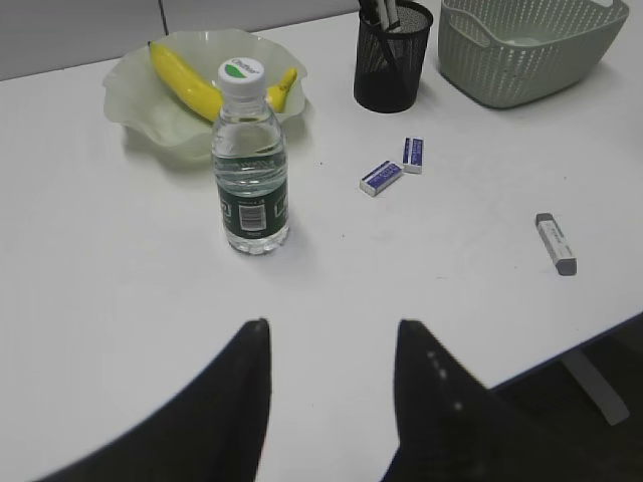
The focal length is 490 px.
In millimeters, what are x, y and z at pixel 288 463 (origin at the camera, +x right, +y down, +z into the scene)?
(-22, 158, 326)

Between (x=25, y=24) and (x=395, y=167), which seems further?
(x=25, y=24)

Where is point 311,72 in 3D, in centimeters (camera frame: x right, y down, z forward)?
(-1.3, -19.4, 64.4)

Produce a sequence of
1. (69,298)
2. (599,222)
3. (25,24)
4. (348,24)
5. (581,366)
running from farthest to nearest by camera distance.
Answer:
(581,366) > (348,24) > (25,24) > (599,222) > (69,298)

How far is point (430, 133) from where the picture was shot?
566 millimetres

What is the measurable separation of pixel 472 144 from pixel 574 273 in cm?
18.5

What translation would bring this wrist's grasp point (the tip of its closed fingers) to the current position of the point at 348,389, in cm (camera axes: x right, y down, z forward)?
(1.6, 8.6, 24.0)

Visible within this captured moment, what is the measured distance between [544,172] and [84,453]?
19.04 inches

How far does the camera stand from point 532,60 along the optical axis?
53.8 centimetres

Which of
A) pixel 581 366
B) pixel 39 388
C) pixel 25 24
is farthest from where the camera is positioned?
pixel 581 366

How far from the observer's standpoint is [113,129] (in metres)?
0.55

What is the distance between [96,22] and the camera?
61.5cm

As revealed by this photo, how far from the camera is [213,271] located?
0.43 meters

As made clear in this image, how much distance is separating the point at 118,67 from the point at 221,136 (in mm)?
261

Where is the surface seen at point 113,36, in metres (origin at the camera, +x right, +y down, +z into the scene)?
(-0.266, -0.236, 0.635)

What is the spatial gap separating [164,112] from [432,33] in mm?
401

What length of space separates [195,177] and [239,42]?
0.20 meters

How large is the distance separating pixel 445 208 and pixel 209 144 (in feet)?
0.79

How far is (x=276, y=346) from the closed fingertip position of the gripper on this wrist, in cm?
27.0

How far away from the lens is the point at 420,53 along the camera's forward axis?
1.787ft

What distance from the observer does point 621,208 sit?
19.44 inches

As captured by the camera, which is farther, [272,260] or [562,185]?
[562,185]

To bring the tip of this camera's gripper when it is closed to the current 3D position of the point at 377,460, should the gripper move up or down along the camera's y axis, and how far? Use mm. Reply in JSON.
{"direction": "down", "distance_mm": 122}

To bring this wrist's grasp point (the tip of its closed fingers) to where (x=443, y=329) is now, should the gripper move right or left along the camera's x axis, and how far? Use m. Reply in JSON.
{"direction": "right", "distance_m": 0.094}

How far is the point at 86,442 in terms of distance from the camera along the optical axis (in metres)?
0.33

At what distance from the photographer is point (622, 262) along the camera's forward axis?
1.471 ft

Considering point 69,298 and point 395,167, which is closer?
point 69,298
